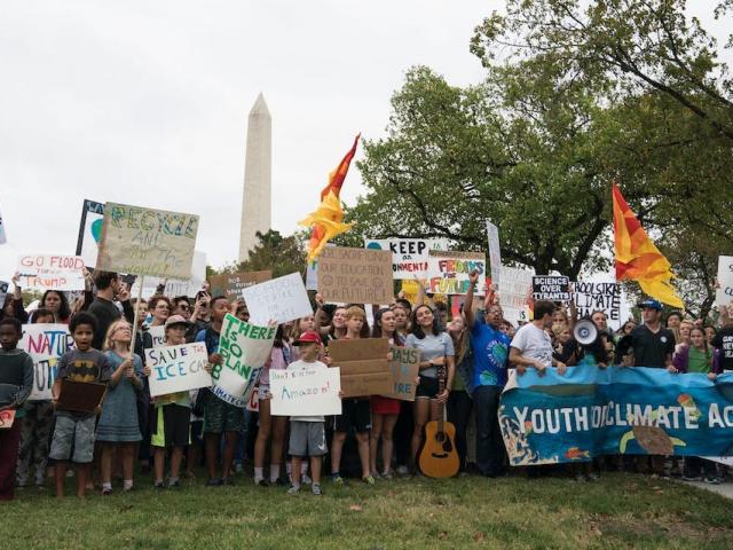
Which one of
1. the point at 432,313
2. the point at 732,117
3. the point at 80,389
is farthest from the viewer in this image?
the point at 732,117

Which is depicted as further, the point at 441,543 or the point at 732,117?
the point at 732,117

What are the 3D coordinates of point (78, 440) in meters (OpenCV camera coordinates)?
(-2.81, 1.62, 8.14)

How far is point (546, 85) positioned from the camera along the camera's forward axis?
20.7 m

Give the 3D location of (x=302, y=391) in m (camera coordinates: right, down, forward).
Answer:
(-0.67, 1.22, 8.84)

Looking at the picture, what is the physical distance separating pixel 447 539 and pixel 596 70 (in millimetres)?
16201

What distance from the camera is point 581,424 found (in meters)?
9.77

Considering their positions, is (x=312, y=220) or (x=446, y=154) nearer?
(x=312, y=220)

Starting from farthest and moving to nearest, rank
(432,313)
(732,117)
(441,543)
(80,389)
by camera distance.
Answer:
(732,117), (432,313), (80,389), (441,543)

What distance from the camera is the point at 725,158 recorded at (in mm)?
20014

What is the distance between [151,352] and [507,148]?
26.5m

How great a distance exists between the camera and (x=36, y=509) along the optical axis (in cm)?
750

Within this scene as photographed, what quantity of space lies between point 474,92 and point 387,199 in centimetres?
575

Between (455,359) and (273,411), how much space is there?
242 cm

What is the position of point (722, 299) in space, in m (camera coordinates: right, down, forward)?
(5.56, 0.39, 13.47)

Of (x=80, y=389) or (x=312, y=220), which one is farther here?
(x=312, y=220)

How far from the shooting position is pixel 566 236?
102 ft

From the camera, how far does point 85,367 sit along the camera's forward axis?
8145 millimetres

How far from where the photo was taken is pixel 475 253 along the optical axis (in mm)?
16978

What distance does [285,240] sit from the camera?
163 feet

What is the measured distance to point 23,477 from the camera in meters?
8.85

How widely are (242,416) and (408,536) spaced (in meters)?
2.92

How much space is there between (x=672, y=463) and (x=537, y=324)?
2.87 m
